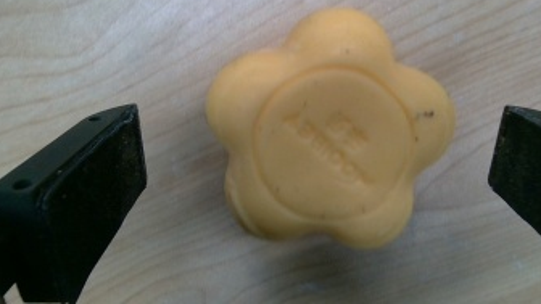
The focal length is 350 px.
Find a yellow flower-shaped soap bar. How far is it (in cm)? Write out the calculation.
Pixel: (334, 119)
Edges: (229, 201), (431, 78)
Apparent size = √((431 − 229)² + (201 − 78)²) = 237 px
True size ≈ 5.9 cm
Distance = focal length × true size / apparent size = 350 × 5.9 / 237 = 8.7 cm
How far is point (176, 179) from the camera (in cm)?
12.0
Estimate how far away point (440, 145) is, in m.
0.087
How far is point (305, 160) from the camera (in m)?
0.083
